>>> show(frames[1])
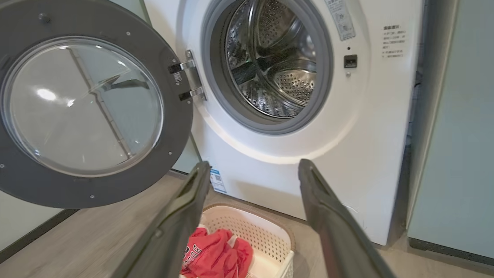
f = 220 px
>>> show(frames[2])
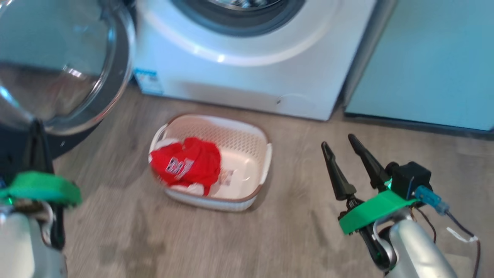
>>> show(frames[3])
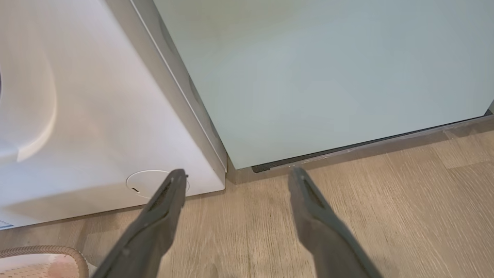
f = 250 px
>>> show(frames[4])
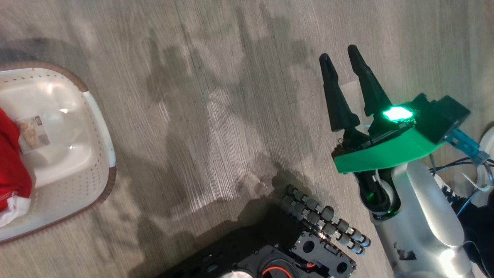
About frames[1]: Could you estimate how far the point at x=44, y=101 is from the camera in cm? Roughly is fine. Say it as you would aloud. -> Forty-two centimetres.
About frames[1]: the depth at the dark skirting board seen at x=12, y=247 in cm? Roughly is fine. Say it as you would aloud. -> Eighty-four centimetres.
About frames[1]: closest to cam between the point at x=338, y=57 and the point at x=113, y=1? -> The point at x=338, y=57.
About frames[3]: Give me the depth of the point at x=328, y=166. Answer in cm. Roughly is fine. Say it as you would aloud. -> Fifty-one centimetres.
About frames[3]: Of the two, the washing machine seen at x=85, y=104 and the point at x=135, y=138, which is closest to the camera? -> The washing machine seen at x=85, y=104.
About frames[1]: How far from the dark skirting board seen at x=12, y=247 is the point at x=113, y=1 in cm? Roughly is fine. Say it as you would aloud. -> One hundred one centimetres.
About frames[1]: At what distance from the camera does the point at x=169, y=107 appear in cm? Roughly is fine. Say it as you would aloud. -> Fifty-seven centimetres.
